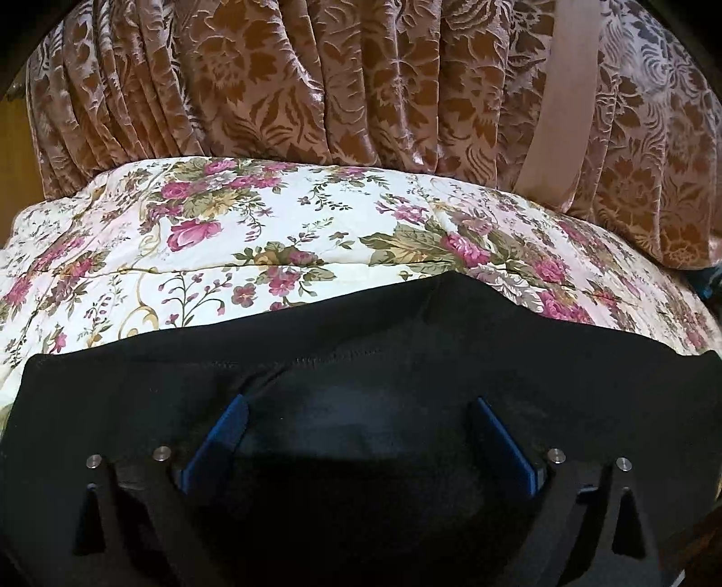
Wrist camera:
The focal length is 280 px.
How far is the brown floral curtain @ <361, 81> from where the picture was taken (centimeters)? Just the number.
29.2

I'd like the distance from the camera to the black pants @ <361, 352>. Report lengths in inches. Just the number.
5.2

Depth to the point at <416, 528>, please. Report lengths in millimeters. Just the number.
73

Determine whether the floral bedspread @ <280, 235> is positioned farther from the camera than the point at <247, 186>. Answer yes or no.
No

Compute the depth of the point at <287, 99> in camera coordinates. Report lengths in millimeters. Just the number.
297

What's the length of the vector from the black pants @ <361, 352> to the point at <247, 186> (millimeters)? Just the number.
269

